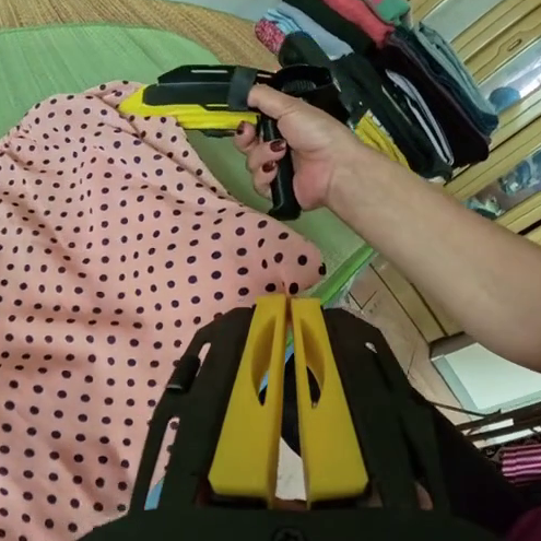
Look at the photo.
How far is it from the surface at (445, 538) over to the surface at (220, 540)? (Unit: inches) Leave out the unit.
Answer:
1.7
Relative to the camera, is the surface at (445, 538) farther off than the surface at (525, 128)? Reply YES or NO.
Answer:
NO
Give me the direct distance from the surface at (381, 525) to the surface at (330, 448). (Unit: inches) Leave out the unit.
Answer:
0.9
